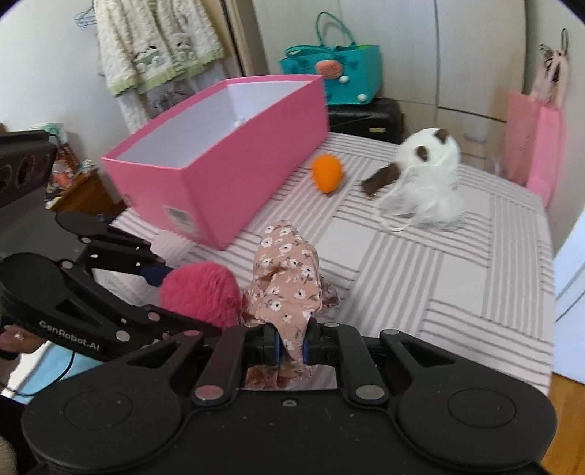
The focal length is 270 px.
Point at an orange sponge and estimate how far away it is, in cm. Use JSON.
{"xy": [325, 167], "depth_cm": 31.0}
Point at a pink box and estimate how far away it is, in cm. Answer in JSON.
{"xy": [197, 172], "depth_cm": 22.7}
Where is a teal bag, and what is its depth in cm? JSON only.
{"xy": [358, 81], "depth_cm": 73.5}
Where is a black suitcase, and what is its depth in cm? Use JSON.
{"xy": [378, 119], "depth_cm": 78.8}
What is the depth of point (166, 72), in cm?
88.1
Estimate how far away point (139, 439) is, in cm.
3.7
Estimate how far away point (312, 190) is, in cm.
33.7
